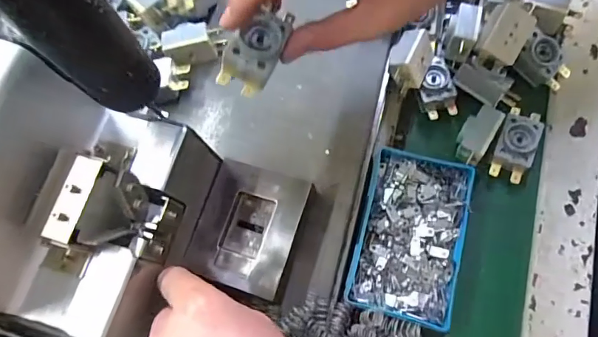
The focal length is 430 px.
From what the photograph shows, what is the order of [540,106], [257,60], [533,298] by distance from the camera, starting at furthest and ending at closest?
[540,106], [533,298], [257,60]

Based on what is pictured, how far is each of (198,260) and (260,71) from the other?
0.418ft

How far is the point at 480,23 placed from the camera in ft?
1.102

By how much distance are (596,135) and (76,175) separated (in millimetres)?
355

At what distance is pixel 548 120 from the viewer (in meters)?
0.331

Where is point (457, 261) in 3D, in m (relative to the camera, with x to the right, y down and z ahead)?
(0.107, 0.063, 0.290)

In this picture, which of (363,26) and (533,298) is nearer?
(363,26)

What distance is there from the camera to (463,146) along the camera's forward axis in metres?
0.316

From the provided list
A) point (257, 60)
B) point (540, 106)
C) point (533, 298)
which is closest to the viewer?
point (257, 60)

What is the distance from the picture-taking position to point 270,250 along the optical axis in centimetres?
27.5

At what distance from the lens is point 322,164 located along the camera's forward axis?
0.313 m

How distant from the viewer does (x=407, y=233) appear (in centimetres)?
30.7

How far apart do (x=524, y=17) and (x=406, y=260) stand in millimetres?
197

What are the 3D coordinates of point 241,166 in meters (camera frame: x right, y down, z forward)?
(-0.040, -0.001, 0.296)

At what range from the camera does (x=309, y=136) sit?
1.053ft

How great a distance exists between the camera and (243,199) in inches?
11.60

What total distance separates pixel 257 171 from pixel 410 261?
0.412ft

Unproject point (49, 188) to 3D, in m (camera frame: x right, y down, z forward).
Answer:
(-0.131, 0.010, 0.226)

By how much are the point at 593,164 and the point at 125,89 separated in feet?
1.061

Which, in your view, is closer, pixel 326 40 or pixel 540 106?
pixel 326 40

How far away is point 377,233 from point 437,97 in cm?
11.7

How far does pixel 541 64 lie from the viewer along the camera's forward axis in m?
0.326

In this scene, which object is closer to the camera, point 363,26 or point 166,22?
point 363,26
